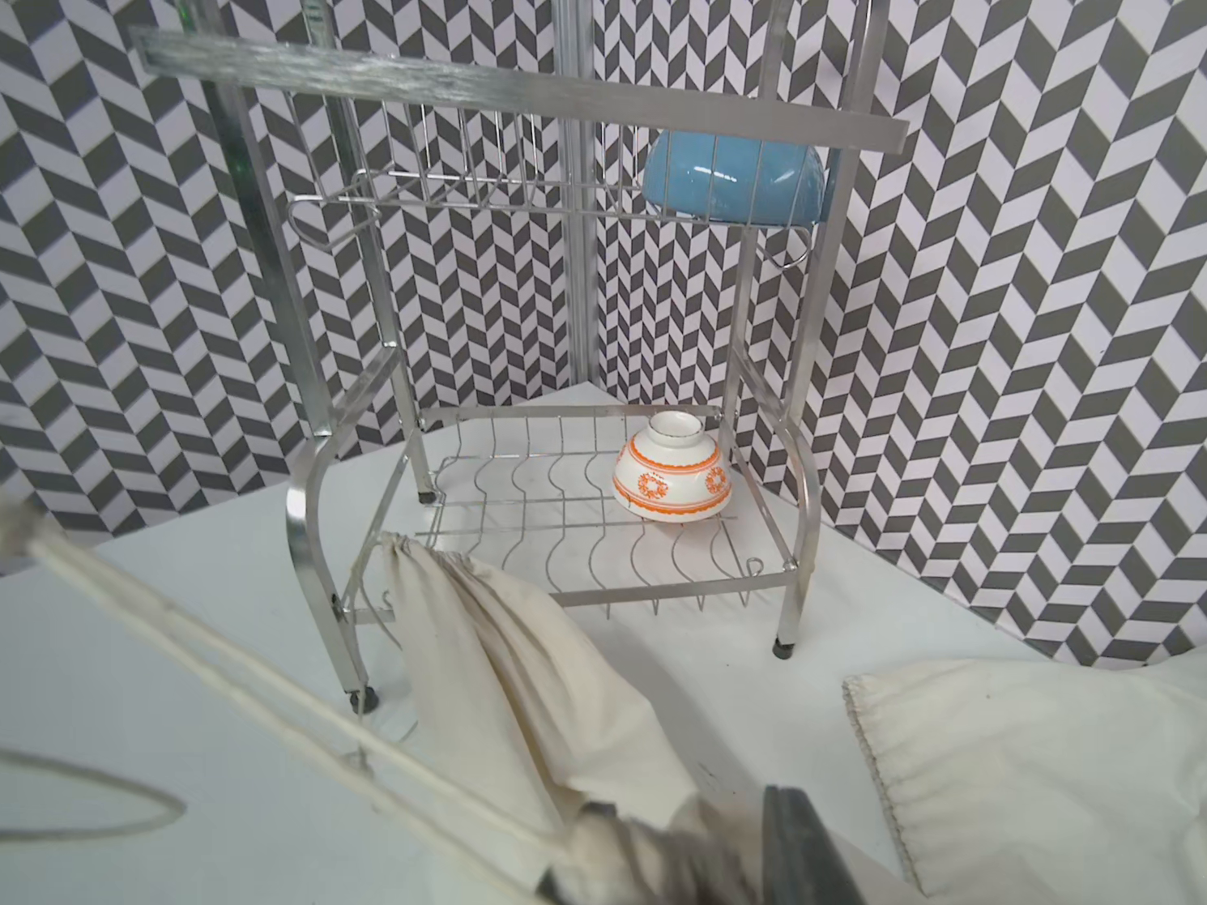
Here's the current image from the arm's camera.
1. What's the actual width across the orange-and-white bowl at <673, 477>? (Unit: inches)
3.9
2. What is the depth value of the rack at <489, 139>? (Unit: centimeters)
62.8
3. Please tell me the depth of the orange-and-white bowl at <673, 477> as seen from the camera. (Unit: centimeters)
47.2
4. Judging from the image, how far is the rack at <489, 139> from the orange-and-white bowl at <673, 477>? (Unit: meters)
0.452
